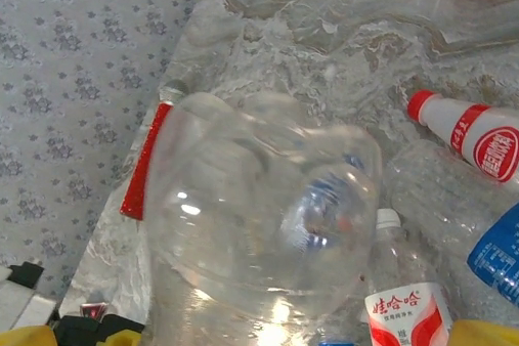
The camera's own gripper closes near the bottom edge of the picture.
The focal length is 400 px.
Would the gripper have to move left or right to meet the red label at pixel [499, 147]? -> right
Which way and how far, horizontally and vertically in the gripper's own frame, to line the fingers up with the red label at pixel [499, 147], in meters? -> 0.186 meters right, 0.024 meters down
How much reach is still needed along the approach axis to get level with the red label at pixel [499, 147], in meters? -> 0.211 meters
